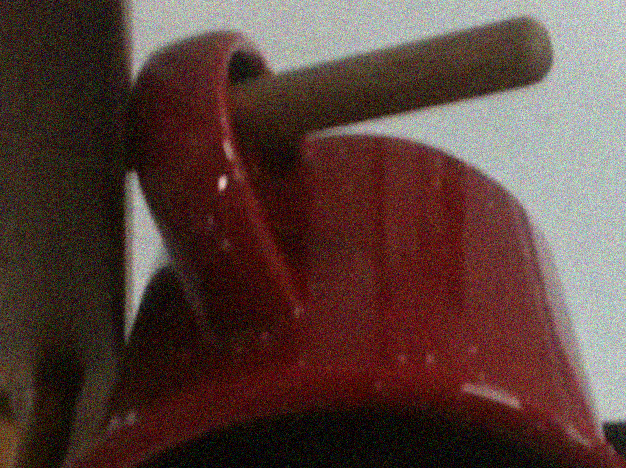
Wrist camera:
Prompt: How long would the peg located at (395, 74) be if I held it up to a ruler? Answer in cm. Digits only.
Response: 4.6

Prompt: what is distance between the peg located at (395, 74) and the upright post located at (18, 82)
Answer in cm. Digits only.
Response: 4.9

